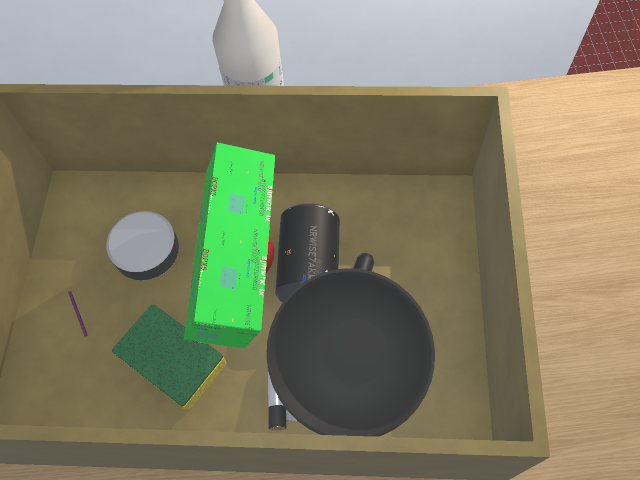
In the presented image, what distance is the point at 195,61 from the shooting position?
1.295m

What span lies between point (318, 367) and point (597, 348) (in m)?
0.338

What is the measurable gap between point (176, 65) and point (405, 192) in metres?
0.642

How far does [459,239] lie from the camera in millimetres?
845

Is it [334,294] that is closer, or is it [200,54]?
[334,294]

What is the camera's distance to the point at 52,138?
0.844 metres

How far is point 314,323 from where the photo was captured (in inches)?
27.65

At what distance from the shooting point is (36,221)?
868 mm

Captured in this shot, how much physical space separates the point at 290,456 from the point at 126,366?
0.270 m

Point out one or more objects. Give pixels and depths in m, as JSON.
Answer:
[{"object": "can", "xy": [142, 245], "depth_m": 0.817}, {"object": "box", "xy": [231, 248], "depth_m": 0.682}]

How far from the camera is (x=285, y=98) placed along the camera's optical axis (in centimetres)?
75.5

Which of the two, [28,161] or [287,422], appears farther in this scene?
[28,161]

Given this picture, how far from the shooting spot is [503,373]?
2.252 ft

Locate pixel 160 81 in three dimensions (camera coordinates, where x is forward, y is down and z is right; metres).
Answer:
(1.334, -0.321, -0.323)

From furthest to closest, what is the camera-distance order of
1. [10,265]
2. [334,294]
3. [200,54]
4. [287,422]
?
[200,54] → [10,265] → [287,422] → [334,294]

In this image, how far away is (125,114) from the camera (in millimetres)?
793

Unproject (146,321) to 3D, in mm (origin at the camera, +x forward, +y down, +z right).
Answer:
(776, 96, -204)

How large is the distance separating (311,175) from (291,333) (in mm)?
277
